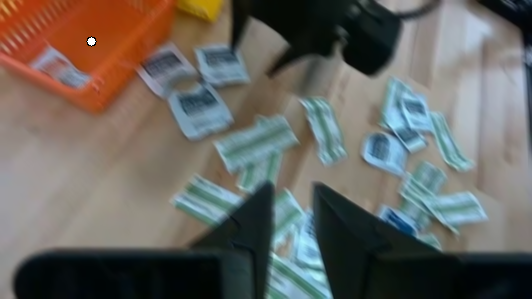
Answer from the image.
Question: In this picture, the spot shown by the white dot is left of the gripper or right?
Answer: left

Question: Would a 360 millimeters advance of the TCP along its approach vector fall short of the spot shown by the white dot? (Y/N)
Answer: N

